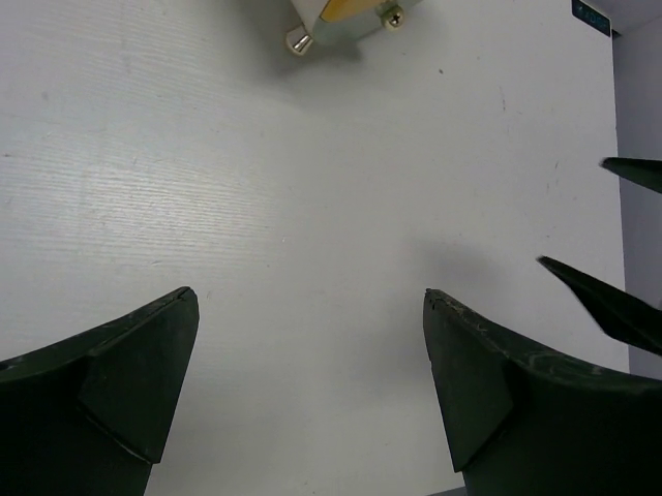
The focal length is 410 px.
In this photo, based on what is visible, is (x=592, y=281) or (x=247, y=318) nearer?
(x=592, y=281)

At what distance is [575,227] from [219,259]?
1.701ft

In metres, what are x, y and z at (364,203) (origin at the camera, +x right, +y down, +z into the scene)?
(0.042, -0.050, 0.418)

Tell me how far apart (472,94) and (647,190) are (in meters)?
0.396

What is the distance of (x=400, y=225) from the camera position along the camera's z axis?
0.438 m

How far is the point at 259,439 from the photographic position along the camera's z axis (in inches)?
13.69

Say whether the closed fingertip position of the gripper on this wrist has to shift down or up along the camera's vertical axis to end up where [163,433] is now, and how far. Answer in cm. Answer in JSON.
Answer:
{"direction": "down", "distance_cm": 3.7}

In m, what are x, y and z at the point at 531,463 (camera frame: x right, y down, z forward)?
(0.037, 0.038, 0.072)

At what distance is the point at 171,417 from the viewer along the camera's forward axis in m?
0.125

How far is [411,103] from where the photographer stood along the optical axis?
0.459m

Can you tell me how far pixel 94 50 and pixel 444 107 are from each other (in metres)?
0.365

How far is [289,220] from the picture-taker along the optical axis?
0.378 meters

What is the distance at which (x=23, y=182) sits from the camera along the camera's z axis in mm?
284

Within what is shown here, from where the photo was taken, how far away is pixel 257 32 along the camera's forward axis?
0.376 m

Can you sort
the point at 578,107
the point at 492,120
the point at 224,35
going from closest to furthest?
1. the point at 224,35
2. the point at 492,120
3. the point at 578,107

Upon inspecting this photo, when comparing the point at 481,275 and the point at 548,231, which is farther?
the point at 548,231

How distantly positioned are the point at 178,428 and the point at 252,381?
6.8 centimetres

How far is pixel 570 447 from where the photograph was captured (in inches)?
2.40

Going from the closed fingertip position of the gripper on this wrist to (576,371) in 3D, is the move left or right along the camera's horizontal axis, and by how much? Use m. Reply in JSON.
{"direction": "right", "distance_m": 0.052}

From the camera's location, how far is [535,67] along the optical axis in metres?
0.573

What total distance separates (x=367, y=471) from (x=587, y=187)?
0.522 meters

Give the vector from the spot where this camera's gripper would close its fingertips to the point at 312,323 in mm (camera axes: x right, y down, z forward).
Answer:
(-4, 51, 231)

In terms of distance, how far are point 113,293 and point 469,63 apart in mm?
482

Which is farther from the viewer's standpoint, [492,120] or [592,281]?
[492,120]

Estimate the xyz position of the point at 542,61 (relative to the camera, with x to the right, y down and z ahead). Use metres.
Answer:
(0.318, -0.276, 0.583)

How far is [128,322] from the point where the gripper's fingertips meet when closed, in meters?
0.063

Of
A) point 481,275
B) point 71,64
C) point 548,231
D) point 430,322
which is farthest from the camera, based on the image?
point 548,231
